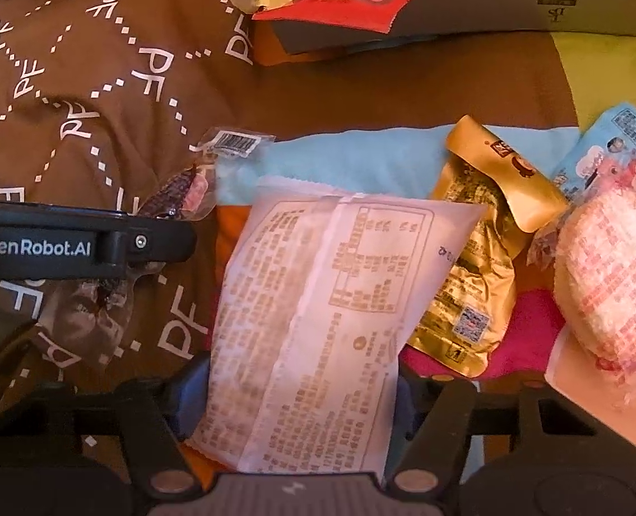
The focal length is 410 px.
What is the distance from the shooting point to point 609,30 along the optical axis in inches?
6.81

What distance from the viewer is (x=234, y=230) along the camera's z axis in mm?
203

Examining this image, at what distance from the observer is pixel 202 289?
0.641 feet

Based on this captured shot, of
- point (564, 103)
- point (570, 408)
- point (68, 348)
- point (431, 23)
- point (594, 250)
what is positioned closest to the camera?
point (570, 408)

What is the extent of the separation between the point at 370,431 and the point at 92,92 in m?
0.224

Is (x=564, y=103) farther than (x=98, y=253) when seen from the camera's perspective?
Yes

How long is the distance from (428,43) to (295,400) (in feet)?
0.690

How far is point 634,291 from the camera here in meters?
0.130

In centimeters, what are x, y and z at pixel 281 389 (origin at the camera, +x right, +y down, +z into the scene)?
(-1.1, 4.0, 12.2)

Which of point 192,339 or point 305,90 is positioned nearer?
point 192,339

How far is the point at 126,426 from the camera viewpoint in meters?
0.069

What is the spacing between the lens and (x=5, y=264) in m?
0.083

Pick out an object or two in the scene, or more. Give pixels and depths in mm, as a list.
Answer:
- white printed packet [319,320]: 129 mm

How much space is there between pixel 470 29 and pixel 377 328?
0.603ft

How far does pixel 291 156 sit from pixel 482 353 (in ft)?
0.438

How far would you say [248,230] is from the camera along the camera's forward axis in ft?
0.507

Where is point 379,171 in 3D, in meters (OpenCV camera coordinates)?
(0.030, -0.041, 0.195)

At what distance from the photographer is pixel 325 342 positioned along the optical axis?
0.412 ft
